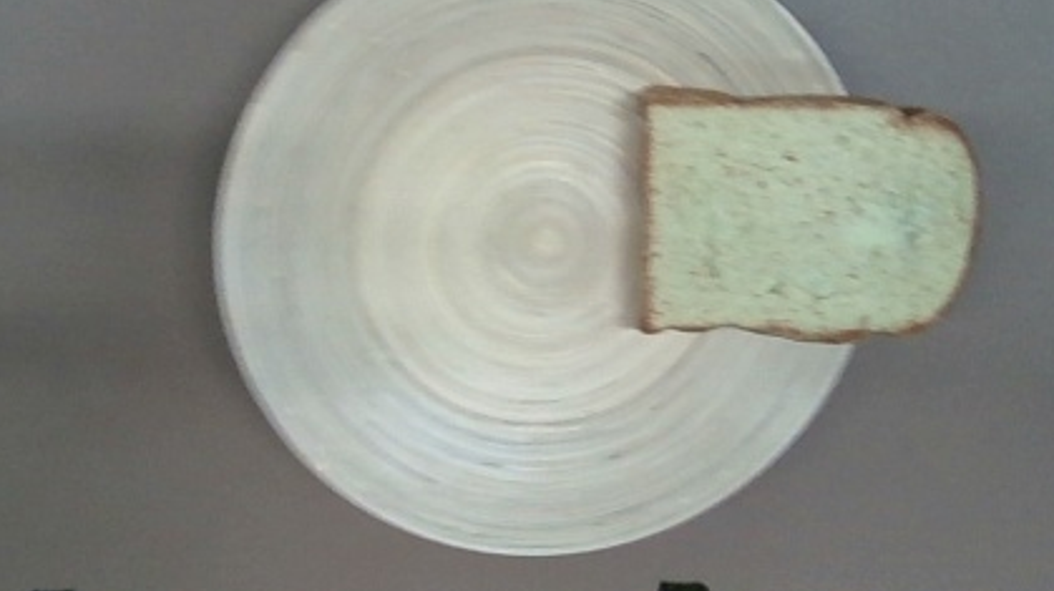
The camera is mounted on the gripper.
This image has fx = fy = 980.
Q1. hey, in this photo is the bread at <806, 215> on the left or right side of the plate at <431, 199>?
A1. Right

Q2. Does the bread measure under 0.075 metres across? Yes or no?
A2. No

